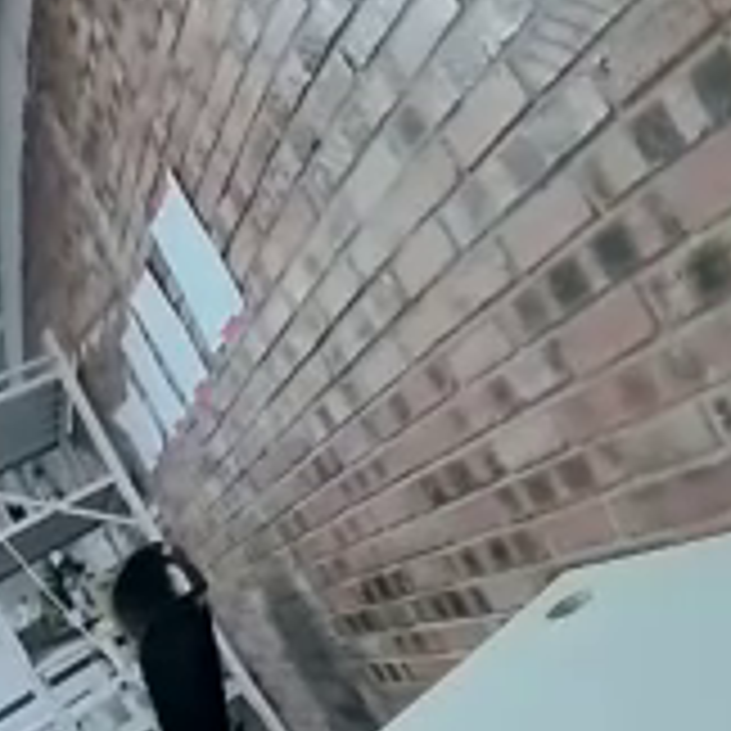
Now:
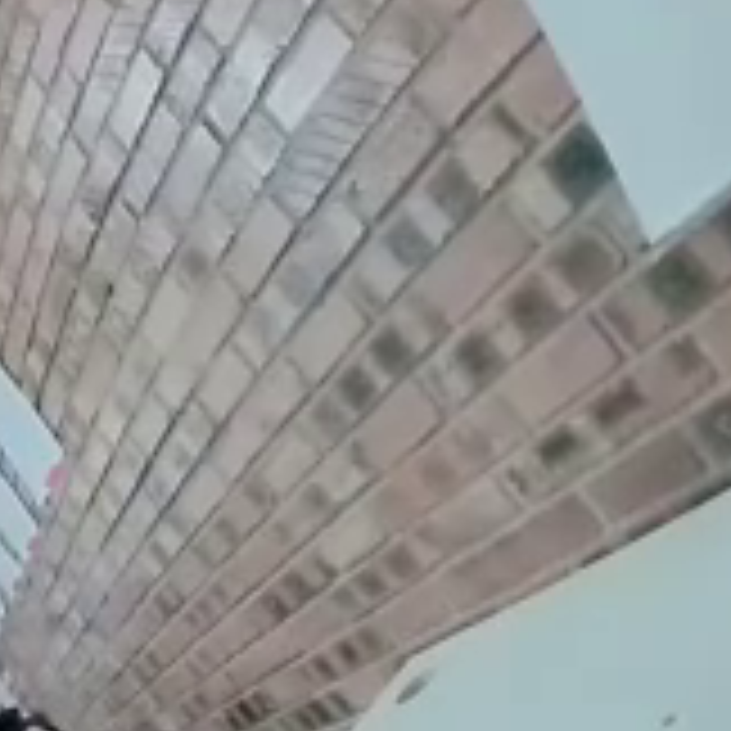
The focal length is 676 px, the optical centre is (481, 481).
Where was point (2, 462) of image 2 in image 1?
[181, 305]
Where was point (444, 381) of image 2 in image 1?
[667, 291]
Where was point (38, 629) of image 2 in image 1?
[192, 470]
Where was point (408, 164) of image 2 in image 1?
[671, 47]
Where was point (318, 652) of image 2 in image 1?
[468, 545]
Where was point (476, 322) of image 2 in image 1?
[716, 233]
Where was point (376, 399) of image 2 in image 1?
[587, 298]
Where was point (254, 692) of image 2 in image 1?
[395, 570]
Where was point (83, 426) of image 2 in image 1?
[268, 281]
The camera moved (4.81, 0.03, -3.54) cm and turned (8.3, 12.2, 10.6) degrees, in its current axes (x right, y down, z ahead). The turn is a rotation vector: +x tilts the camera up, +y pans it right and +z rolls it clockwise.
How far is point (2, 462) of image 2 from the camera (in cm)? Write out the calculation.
In image 1: (181, 305)
Lens distortion: too large to triangulate
Estimated depth ≈ 122.0 cm
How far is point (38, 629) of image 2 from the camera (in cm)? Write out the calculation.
In image 1: (192, 470)
Lens distortion: too large to triangulate
Estimated depth ≈ 155.7 cm
